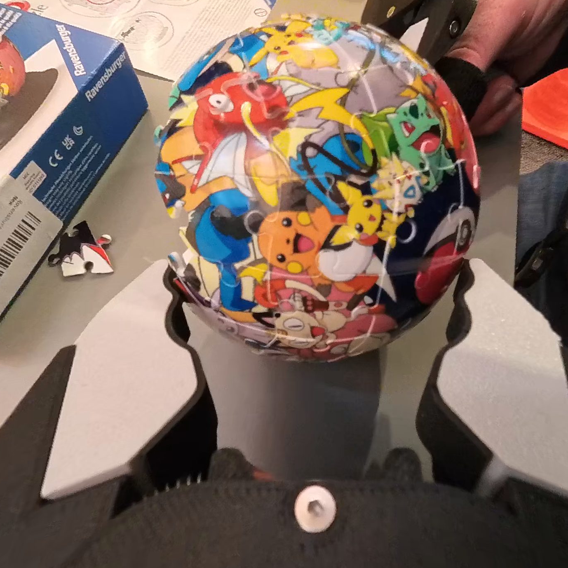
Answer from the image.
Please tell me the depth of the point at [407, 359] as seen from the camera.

7.2 in

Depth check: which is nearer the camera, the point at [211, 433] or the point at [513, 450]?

The point at [513, 450]

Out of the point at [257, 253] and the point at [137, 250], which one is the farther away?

The point at [137, 250]

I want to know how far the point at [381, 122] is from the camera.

3.1 in

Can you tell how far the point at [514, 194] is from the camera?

8.8 in

